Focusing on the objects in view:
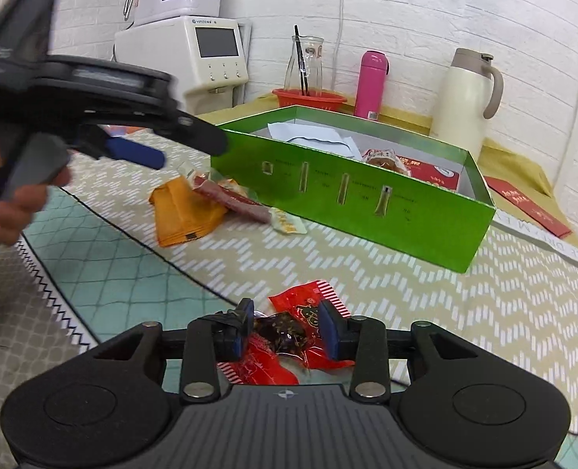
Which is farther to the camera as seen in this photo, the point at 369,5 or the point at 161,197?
the point at 369,5

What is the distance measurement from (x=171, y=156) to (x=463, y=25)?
71.1 centimetres

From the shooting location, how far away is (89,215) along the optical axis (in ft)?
0.824

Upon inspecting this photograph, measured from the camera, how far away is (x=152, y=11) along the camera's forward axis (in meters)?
0.617

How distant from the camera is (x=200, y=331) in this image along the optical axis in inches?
3.28

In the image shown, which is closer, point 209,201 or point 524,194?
point 209,201

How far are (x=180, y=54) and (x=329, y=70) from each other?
0.404m

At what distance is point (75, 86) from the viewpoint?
0.305 feet

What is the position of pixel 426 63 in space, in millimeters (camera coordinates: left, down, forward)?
(-339, -420, 570)

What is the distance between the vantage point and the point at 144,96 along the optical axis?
0.115m

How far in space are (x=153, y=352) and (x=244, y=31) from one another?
0.947 meters

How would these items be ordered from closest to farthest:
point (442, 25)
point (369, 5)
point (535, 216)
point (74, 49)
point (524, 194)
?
point (535, 216) → point (524, 194) → point (442, 25) → point (369, 5) → point (74, 49)

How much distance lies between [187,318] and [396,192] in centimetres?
17.9

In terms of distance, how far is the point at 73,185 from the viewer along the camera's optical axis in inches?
12.00

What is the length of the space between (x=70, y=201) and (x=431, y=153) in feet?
1.558

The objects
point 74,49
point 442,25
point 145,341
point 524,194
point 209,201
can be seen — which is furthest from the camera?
point 74,49

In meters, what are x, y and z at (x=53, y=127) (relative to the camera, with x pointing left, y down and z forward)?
(0.134, -0.061, 0.117)

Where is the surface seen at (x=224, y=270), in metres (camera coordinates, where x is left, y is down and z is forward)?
(0.047, 0.026, 0.210)

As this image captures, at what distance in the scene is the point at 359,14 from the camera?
1.913 feet

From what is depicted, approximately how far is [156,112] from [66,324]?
0.148 metres

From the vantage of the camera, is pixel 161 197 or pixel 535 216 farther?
pixel 535 216

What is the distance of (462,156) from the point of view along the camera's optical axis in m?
0.347

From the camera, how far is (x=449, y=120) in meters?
0.521
